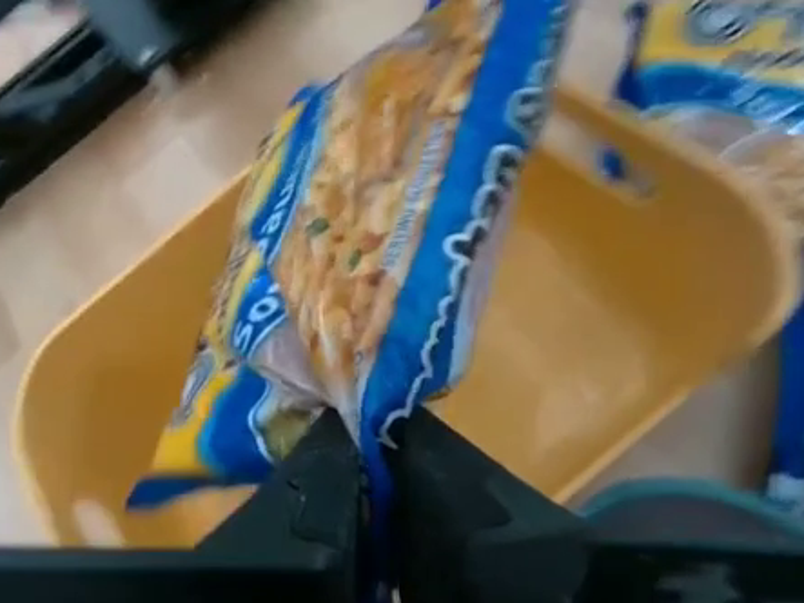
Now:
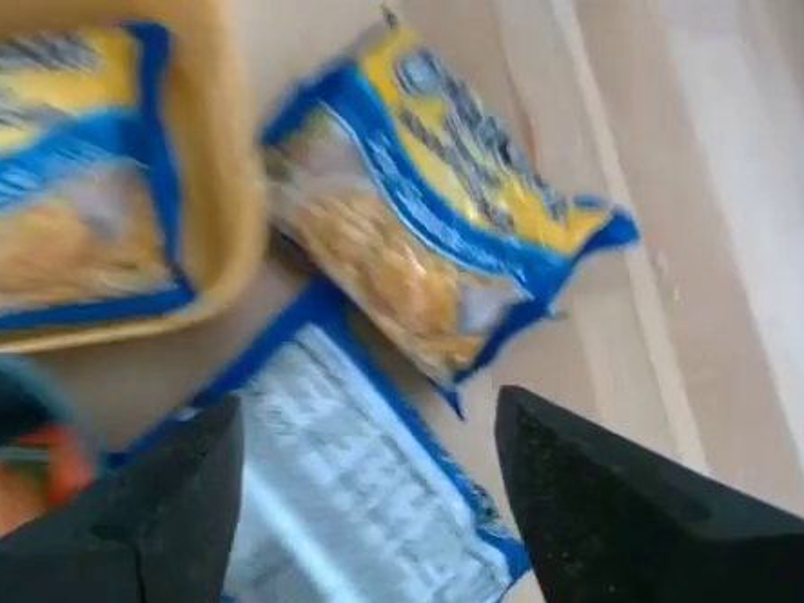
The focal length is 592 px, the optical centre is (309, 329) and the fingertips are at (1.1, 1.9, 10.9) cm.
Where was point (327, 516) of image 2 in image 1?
out of view
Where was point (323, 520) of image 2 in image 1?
out of view
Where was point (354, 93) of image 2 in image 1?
[660, 84]
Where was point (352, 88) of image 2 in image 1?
[652, 82]
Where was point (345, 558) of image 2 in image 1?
out of view
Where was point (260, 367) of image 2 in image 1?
out of view
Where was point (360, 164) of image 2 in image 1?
[740, 125]
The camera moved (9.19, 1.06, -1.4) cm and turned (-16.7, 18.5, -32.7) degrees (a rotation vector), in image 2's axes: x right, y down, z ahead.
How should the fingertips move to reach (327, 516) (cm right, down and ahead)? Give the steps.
In image 1: out of view, so can't triangulate
Depth by eye ~ 20.5 cm
Right of the camera = (x - centre x) * depth / focal length = (327 - 309) * 20.5 / 592 = 0.6 cm
Down from the camera = (y - centre y) * depth / focal length = (516 - 329) * 20.5 / 592 = 6.5 cm
Offset = (right, down, depth) - fingertips = (0.6, 6.5, 20.5) - (1.1, 1.9, 10.9) = (-0.5, 4.6, 9.6) cm
Between the fingers? no
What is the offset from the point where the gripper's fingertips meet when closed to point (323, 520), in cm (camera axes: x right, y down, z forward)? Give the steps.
In image 1: out of view, so can't triangulate
Depth by eye ~ 20.5 cm
Right of the camera = (x - centre x) * depth / focal length = (323 - 309) * 20.5 / 592 = 0.5 cm
Down from the camera = (y - centre y) * depth / focal length = (520 - 329) * 20.5 / 592 = 6.6 cm
Offset = (right, down, depth) - fingertips = (0.5, 6.6, 20.5) - (1.1, 1.9, 10.9) = (-0.6, 4.7, 9.6) cm
Between the fingers? no
